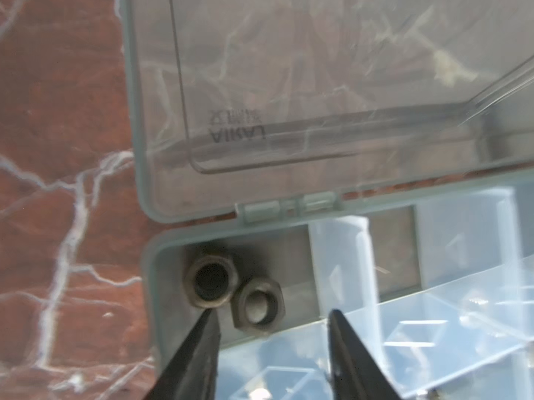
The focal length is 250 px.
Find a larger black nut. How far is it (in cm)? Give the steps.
Location: (257, 300)
Edge pixels: (231, 309), (284, 303)
Apparent size = √((284 - 231)² + (309 - 303)²) = 53 px
Actual size ≈ 2.7 cm
Distance = focal length × actual size / apparent size = 250 × 2.7 / 53 = 12.7 cm
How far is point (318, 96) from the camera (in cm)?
14.8
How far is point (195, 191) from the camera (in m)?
0.130
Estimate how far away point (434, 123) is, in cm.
16.9
